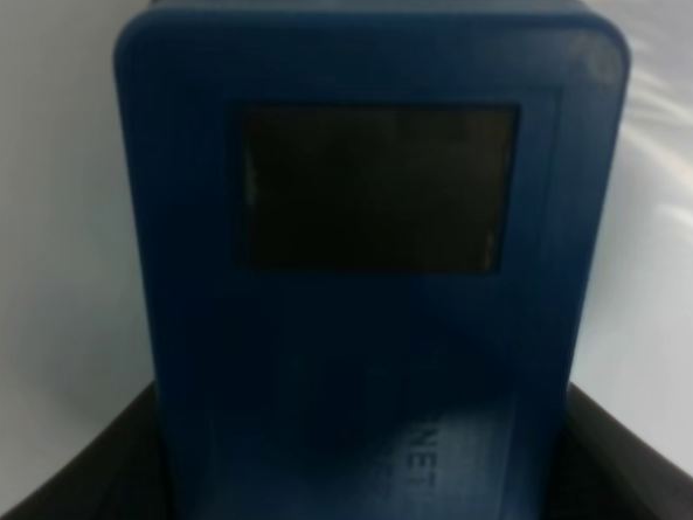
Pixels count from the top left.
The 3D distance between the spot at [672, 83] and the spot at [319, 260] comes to 3 in.
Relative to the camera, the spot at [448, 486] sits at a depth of 4 in.
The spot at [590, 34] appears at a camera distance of 3 in.
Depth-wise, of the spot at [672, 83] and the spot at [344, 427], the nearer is the spot at [344, 427].
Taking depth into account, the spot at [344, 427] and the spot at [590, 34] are 2 in apart.
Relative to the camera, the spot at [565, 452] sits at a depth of 4 in.
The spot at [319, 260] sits 3 in from the camera.
